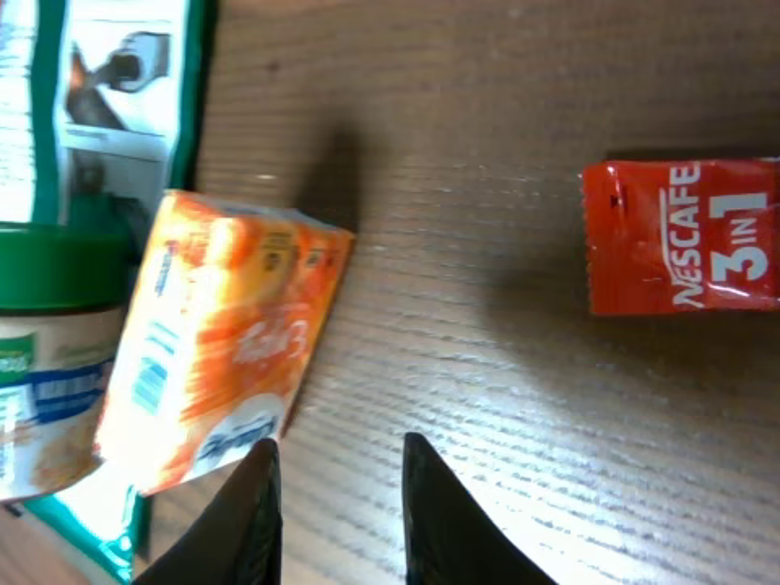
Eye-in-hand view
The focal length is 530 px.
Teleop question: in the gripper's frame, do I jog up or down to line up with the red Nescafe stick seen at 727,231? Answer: Move the gripper up.
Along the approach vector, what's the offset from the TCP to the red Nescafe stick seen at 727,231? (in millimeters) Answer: Roughly 24 mm ahead of the tips.
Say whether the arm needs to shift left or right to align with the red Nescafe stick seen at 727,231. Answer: Confirmed: right.
